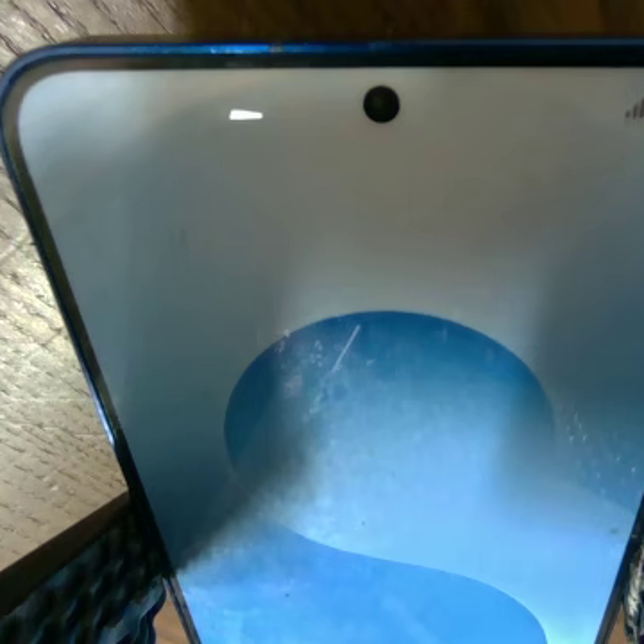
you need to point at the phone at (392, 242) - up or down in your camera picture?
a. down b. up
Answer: b
